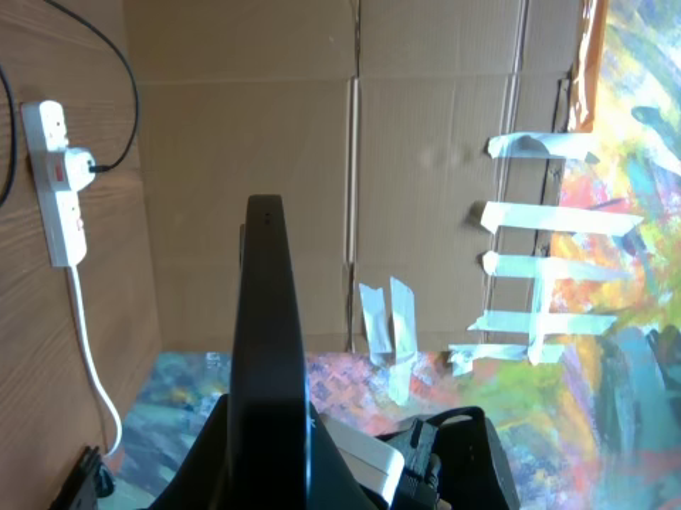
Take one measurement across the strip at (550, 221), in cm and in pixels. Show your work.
True size: about 32.5 cm
Opposite edges: (481, 216), (631, 228)
Size in pixels = sqrt((631 - 481)^2 + (228 - 216)^2) = 150 px
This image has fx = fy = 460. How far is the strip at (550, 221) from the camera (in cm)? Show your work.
Depth = focal length * true size / size in pixels = 460 * 32.5 / 150 = 99.7 cm
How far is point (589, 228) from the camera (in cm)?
97.6
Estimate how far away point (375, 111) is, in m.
0.915
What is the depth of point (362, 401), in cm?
112.5
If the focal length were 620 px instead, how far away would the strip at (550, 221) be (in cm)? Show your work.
Depth = focal length * true size / size in pixels = 620 * 32.5 / 150 = 134.3 cm
